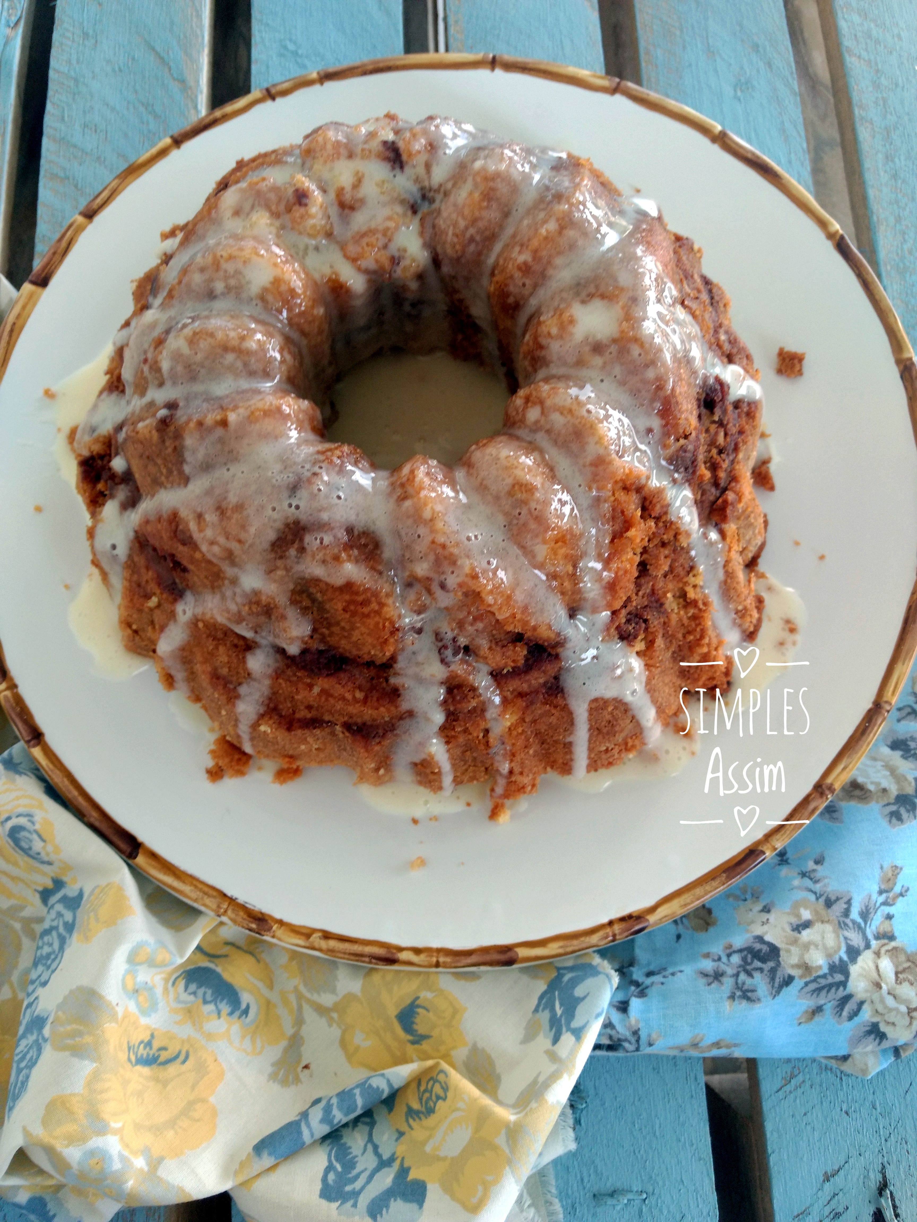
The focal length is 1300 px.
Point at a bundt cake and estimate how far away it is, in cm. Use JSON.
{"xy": [425, 545], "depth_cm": 39.7}
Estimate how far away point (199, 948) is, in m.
0.471
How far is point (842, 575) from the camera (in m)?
0.483
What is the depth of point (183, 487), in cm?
41.8
